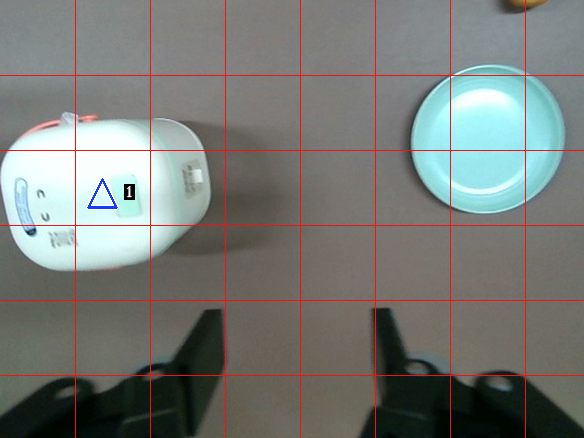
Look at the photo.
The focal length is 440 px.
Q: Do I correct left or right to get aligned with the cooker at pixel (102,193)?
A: Left.
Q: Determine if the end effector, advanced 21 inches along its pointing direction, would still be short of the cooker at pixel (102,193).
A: No.
